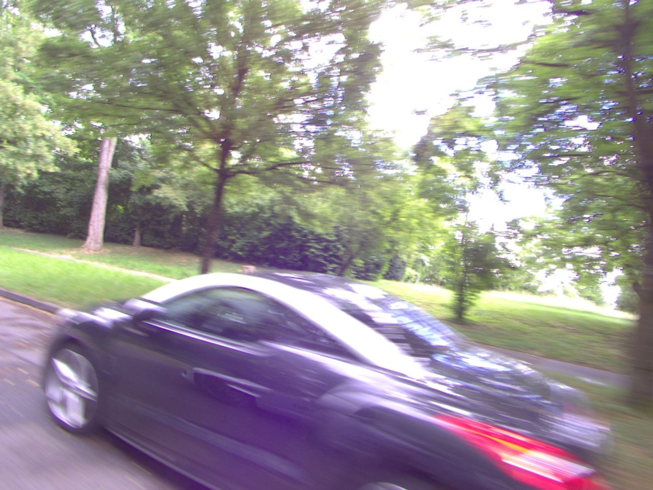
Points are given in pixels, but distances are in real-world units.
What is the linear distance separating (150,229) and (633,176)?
71.8 feet

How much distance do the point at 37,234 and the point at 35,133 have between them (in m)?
14.9

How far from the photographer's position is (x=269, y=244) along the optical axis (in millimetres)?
18555

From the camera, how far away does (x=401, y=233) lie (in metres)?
15.7

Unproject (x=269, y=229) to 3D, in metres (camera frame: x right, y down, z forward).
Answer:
(-2.57, -0.66, 18.27)

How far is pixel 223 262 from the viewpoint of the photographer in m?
19.5

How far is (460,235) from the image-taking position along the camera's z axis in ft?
42.7

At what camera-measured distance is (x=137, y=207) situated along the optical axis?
71.4 feet

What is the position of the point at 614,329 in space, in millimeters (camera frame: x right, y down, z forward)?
(8989, 2527, 12205)

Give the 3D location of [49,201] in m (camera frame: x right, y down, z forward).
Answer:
(-18.22, -2.76, 27.18)

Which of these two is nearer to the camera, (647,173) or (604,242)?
(647,173)

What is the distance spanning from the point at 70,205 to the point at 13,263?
54.8ft

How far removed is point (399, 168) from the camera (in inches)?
307

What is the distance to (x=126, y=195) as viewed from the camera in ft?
78.0

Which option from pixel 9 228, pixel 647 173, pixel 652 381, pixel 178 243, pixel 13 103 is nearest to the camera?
pixel 652 381

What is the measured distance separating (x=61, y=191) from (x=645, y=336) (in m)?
27.4

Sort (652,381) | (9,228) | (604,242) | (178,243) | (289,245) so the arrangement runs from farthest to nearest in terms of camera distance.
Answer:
(9,228), (178,243), (289,245), (604,242), (652,381)

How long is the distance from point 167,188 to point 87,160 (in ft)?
37.9

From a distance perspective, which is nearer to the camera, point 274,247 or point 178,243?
point 274,247

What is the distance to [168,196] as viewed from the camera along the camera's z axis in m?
17.8

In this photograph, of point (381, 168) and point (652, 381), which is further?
point (381, 168)

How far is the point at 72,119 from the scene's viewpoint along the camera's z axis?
856 cm

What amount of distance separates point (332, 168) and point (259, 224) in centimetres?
1053
